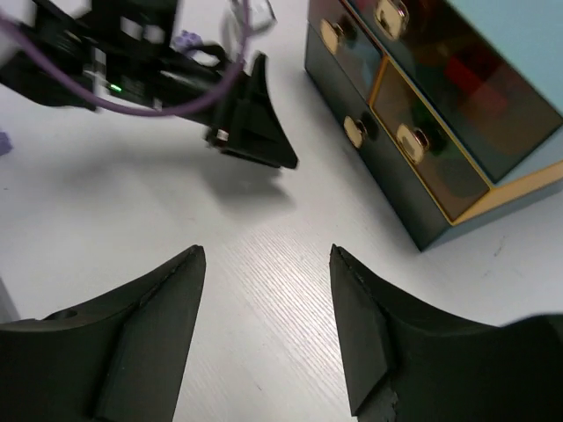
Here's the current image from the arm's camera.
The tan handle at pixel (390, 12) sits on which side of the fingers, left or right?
Right.
